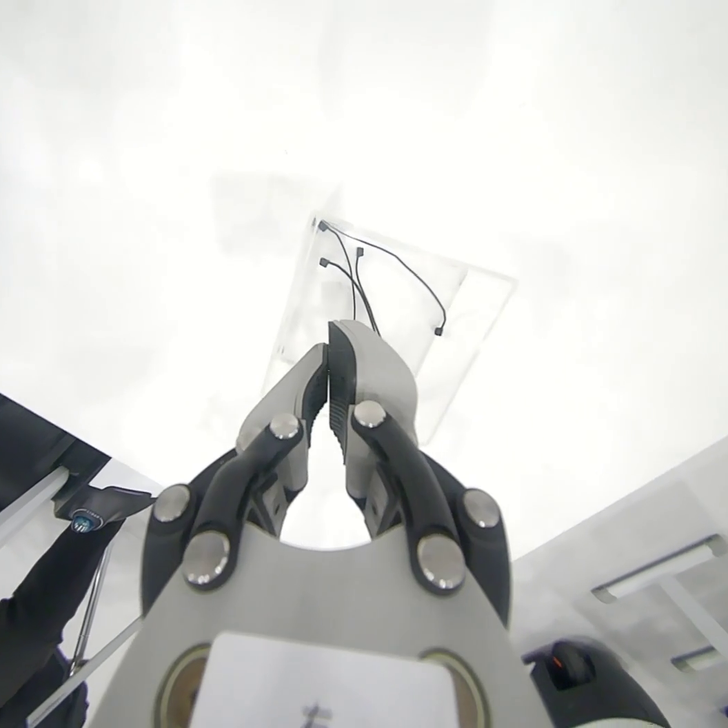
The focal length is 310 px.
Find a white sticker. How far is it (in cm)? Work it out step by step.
Position in the image: (258, 681)
Edge pixels: (203, 680), (451, 680)
Apparent span = 451 − 203 = 248 px
True span ≈ 3.5 cm
Distance = focal length × true span / apparent span = 310 × 3.5 / 248 = 4.4 cm
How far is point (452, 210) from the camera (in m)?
0.158
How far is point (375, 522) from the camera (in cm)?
8.4
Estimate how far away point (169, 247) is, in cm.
16.8
